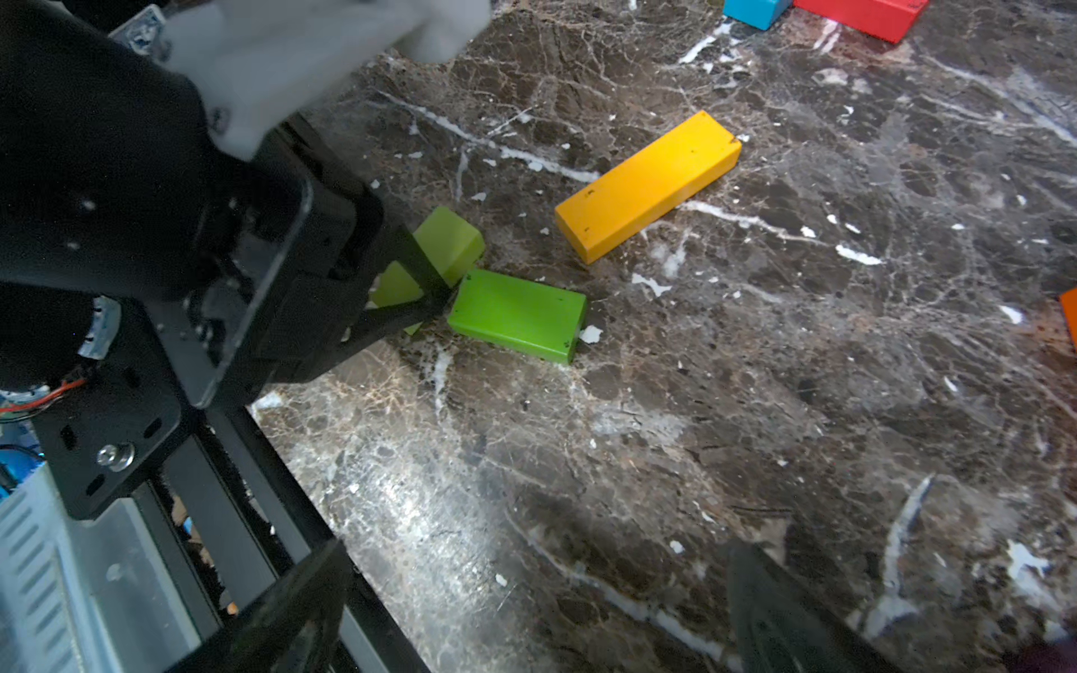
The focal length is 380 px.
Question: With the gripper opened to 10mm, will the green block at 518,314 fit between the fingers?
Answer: No

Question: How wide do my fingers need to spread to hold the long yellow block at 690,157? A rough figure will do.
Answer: 31mm

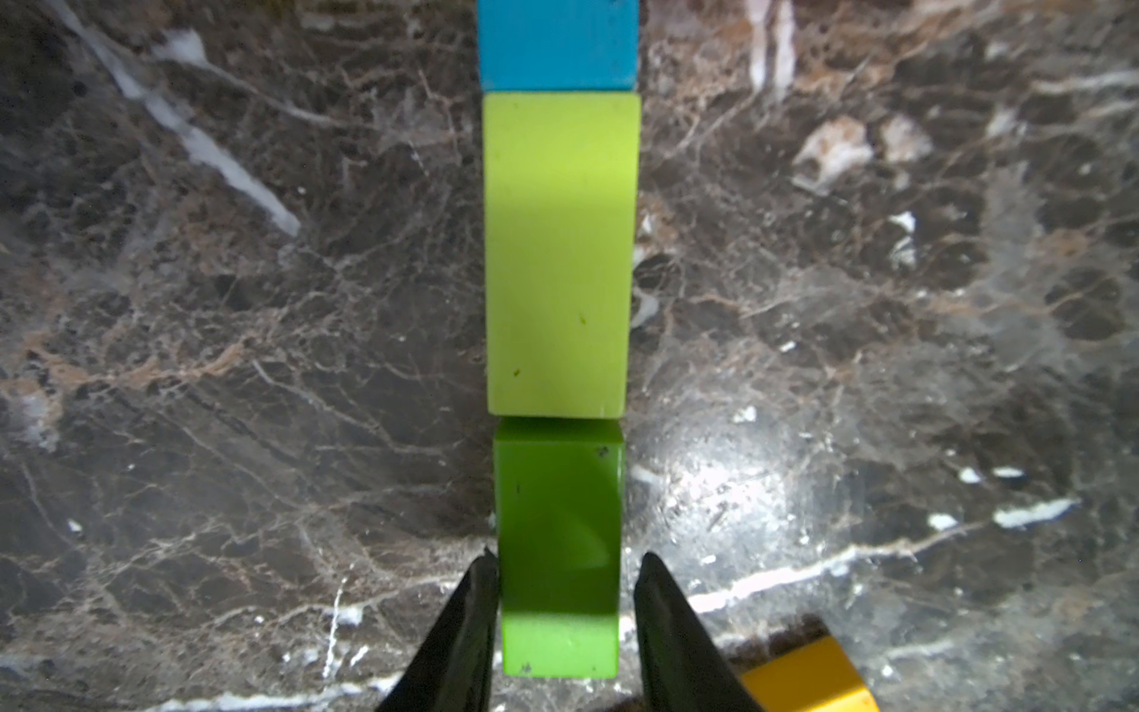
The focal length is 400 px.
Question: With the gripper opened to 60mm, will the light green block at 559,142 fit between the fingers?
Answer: Yes

